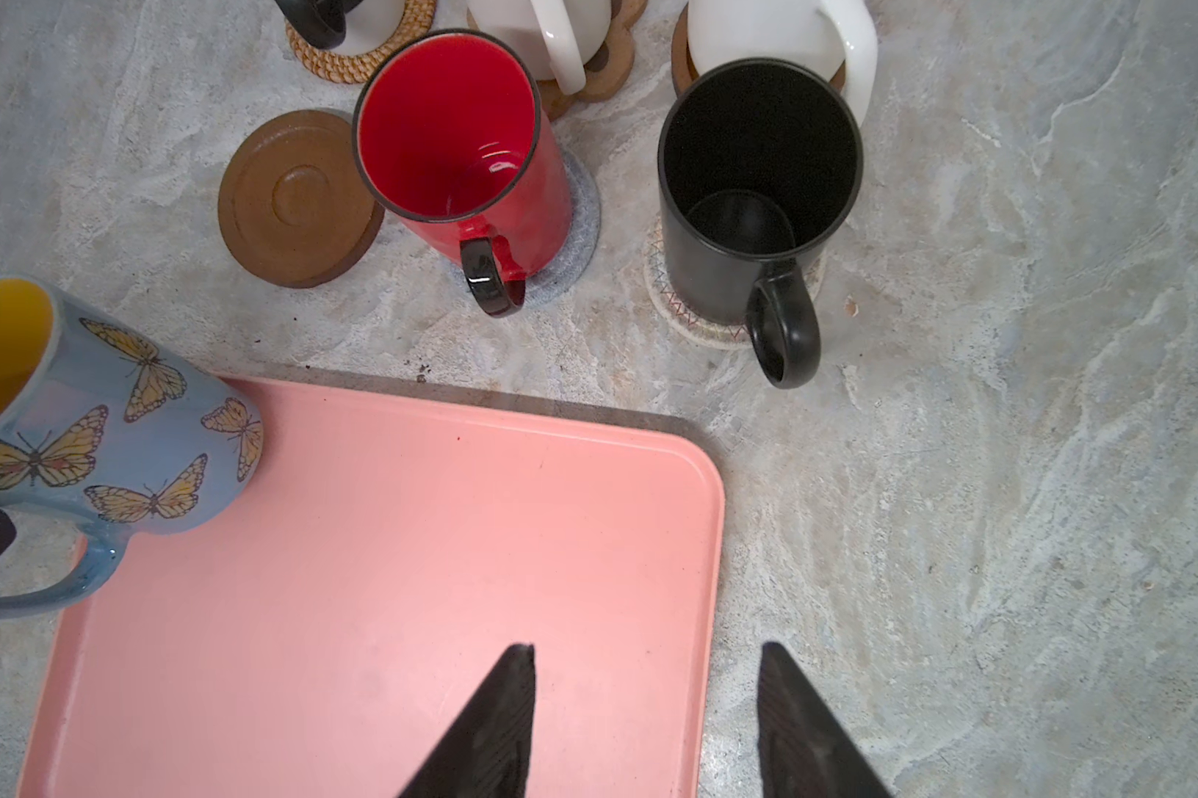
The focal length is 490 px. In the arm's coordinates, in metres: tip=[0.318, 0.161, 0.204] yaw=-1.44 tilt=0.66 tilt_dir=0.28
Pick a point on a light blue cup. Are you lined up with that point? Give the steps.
Light blue cup: pixel (109, 438)
Going straight down, the gripper lands at: (666, 551)
Error right in the image ≈ -0.242 m
Error up in the image ≈ 0.055 m
Image right, in the arm's axes = (cos(yaw), sin(yaw)) = (cos(-1.44), sin(-1.44)) = (0.130, -0.991)
Image up, in the arm's axes = (-sin(yaw), cos(yaw)) = (0.991, 0.130)
Move = error right × image right + error up × image up = -0.242 × (0.130, -0.991) + 0.055 × (0.991, 0.130) = (0.023, 0.247) m
New position = tip + move = (0.318, 0.161) + (0.023, 0.247) = (0.341, 0.408) m
Length of the move = √(0.023² + 0.247²) = 0.248 m
Lined up (within 0.02 m)? 0.248 ≥ 0.02, so no
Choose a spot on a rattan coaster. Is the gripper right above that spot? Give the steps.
Rattan coaster: pixel (344, 68)
Going straight down, the gripper lands at: (666, 551)
Error right in the image ≈ -0.213 m
Error up in the image ≈ 0.296 m
Image right, in the arm's axes = (cos(yaw), sin(yaw)) = (cos(-1.44), sin(-1.44)) = (0.130, -0.991)
Image up, in the arm's axes = (-sin(yaw), cos(yaw)) = (0.991, 0.130)
Move = error right × image right + error up × image up = -0.213 × (0.130, -0.991) + 0.296 × (0.991, 0.130) = (0.266, 0.250) m
New position = tip + move = (0.318, 0.161) + (0.266, 0.250) = (0.584, 0.411) m
Length of the move = √(0.266² + 0.250²) = 0.365 m
Lined up (within 0.02 m)? 0.365 ≥ 0.02, so no
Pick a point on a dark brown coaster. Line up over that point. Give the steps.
Dark brown coaster: pixel (300, 212)
Going straight down, the gripper lands at: (666, 551)
Error right in the image ≈ -0.234 m
Error up in the image ≈ 0.199 m
Image right, in the arm's axes = (cos(yaw), sin(yaw)) = (cos(-1.44), sin(-1.44)) = (0.130, -0.991)
Image up, in the arm's axes = (-sin(yaw), cos(yaw)) = (0.991, 0.130)
Move = error right × image right + error up × image up = -0.234 × (0.130, -0.991) + 0.199 × (0.991, 0.130) = (0.167, 0.258) m
New position = tip + move = (0.318, 0.161) + (0.167, 0.258) = (0.485, 0.419) m
Length of the move = √(0.167² + 0.258²) = 0.307 m
Lined up to begin with (within 0.02 m)? 0.307 ≥ 0.02, so no
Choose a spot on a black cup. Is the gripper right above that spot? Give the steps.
Black cup: pixel (759, 139)
Going straight down, the gripper lands at: (666, 551)
Error right in the image ≈ 0.051 m
Error up in the image ≈ 0.191 m
Image right, in the arm's axes = (cos(yaw), sin(yaw)) = (cos(-1.44), sin(-1.44)) = (0.130, -0.991)
Image up, in the arm's axes = (-sin(yaw), cos(yaw)) = (0.991, 0.130)
Move = error right × image right + error up × image up = 0.051 × (0.130, -0.991) + 0.191 × (0.991, 0.130) = (0.196, -0.026) m
New position = tip + move = (0.318, 0.161) + (0.196, -0.026) = (0.514, 0.135) m
Length of the move = √(0.196² + (-0.026)²) = 0.198 m
Lined up (within 0.02 m)? 0.198 ≥ 0.02, so no
